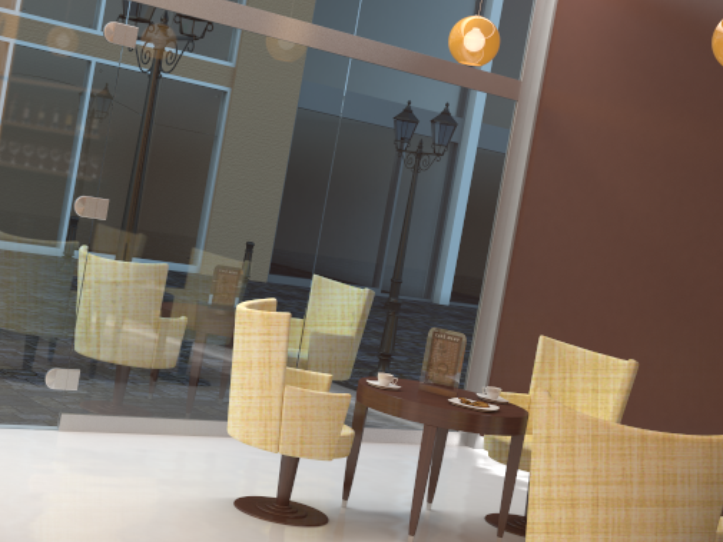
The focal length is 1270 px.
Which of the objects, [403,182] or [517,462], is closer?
[517,462]

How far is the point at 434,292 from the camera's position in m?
8.90

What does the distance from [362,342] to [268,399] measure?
2606mm

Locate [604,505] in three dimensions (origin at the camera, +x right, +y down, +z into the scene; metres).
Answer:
(0.82, 0.79, 4.43)

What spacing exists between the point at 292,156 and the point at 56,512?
3.15m

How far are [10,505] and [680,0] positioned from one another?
17.5 ft

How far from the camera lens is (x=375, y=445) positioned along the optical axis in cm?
865

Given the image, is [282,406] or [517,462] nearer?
[282,406]

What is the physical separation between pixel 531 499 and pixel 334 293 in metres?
3.76

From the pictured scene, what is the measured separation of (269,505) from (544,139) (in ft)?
12.7

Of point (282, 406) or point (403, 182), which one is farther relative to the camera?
point (403, 182)

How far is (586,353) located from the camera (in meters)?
7.32

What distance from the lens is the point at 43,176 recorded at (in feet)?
22.6

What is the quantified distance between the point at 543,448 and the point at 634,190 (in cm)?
413

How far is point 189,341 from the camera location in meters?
7.68

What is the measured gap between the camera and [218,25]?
294 inches

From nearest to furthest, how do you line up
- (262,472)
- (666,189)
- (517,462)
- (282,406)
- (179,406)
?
(282,406)
(517,462)
(262,472)
(179,406)
(666,189)

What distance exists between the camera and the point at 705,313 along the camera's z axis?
794cm

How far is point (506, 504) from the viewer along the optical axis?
6533 millimetres

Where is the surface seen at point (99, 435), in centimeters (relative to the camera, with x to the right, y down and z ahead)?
(-152, 96, 728)

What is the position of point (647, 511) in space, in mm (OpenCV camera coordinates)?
(950, 802, 4398)

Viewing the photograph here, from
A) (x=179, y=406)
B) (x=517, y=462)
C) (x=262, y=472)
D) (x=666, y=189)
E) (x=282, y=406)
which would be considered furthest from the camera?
(x=666, y=189)

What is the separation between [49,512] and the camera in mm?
5518
